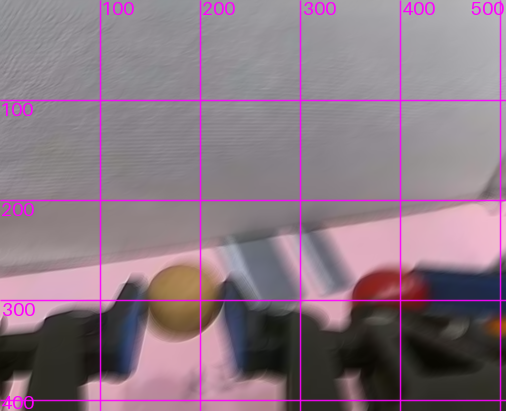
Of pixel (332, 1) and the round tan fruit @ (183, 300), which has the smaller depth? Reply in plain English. The closer one is the round tan fruit @ (183, 300).
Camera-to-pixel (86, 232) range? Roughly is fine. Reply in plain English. I'd say 280 mm.
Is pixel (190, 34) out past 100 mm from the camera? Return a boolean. True
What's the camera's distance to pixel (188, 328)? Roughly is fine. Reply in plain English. About 133 mm from the camera.
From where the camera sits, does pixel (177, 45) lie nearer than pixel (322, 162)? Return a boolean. True
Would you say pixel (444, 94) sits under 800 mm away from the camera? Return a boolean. True
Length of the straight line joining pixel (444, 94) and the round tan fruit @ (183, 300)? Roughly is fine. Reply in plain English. Just about 298 mm.
